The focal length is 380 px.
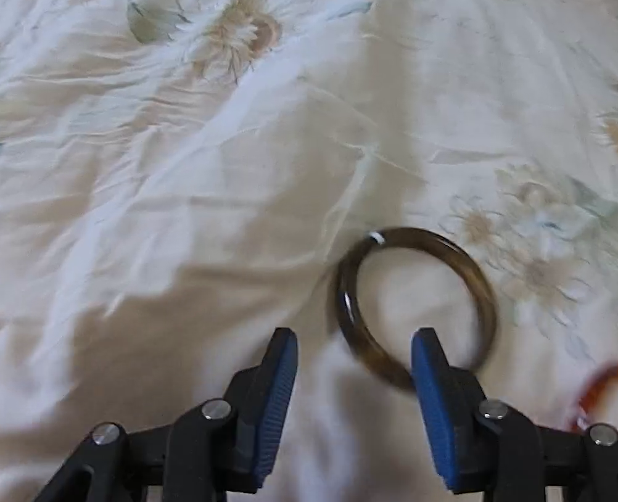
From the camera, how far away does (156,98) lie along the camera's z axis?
0.629 feet

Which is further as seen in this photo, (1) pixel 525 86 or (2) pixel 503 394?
(1) pixel 525 86

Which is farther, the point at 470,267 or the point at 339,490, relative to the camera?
the point at 470,267

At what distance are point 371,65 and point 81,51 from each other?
195 millimetres

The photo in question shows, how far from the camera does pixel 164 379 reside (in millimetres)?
118

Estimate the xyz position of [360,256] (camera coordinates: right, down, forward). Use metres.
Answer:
(0.021, 0.002, 0.158)

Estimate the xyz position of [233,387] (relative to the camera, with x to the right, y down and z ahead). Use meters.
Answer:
(-0.020, 0.035, 0.093)

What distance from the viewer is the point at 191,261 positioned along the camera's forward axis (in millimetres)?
126

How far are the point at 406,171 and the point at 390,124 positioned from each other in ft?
0.101

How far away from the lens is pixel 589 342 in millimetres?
152

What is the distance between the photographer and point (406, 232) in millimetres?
167

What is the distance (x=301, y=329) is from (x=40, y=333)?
0.334ft

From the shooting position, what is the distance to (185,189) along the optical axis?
0.141 metres

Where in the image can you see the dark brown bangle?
(415, 305)

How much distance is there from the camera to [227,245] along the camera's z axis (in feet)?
0.436

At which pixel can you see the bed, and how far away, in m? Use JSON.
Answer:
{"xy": [236, 131], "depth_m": 0.157}

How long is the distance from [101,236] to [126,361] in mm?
50

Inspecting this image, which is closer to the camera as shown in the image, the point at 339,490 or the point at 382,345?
the point at 339,490

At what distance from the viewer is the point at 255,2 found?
267 millimetres
